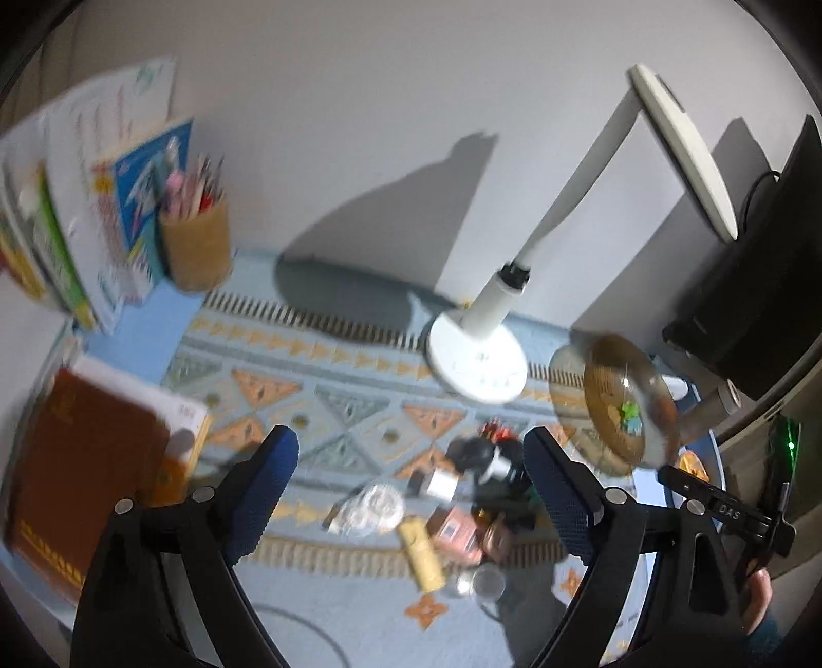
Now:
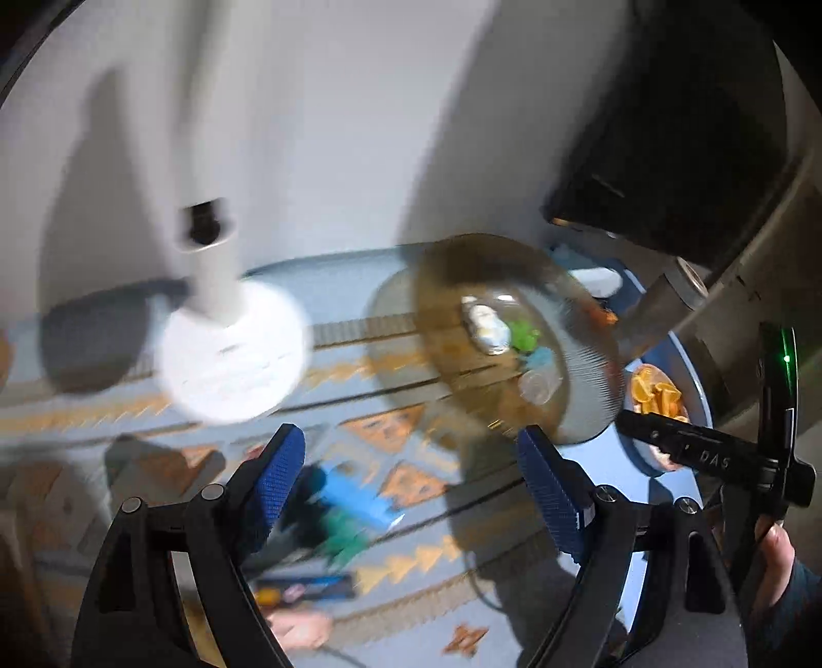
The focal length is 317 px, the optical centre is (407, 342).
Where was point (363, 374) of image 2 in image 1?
[547, 400]
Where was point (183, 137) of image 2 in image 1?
[546, 233]
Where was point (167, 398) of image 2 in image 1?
[429, 372]
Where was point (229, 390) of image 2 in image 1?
[483, 381]
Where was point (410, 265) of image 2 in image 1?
[572, 343]
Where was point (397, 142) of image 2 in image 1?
[603, 269]
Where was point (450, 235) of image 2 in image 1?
[600, 331]
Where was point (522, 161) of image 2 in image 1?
[656, 297]
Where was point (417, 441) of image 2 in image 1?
[570, 447]
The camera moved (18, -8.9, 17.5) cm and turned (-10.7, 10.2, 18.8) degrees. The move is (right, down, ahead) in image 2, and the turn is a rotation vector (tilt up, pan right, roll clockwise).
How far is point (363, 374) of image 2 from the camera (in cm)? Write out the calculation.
Match in image 1: (547, 400)
Lens distortion: too large to triangulate
Estimated depth ≈ 30.7 cm
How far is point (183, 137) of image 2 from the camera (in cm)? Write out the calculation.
Match in image 1: (546, 233)
Lens distortion: too large to triangulate
Estimated depth ≈ 12.5 cm
